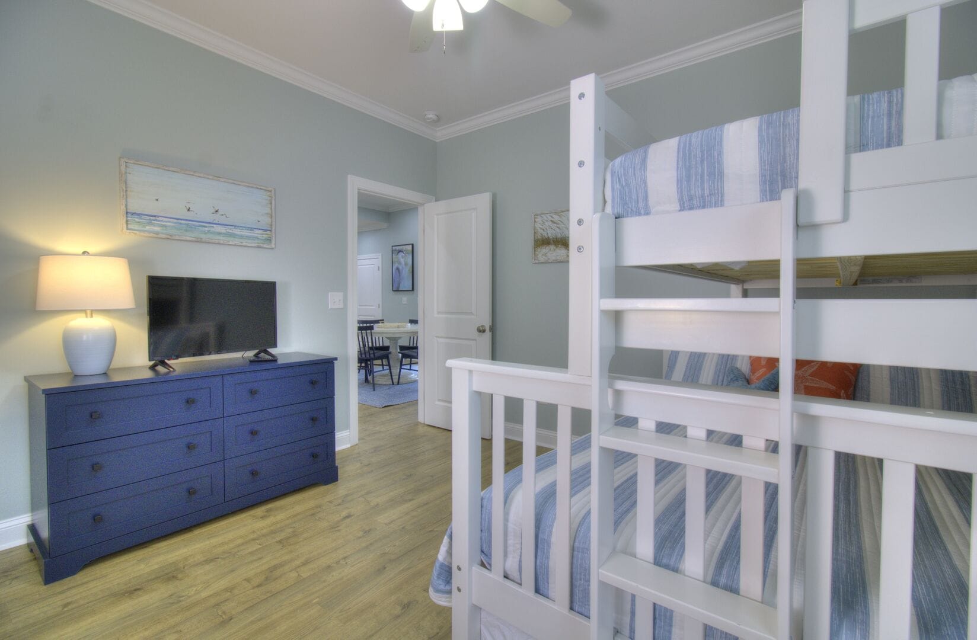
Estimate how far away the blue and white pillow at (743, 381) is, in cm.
200.4
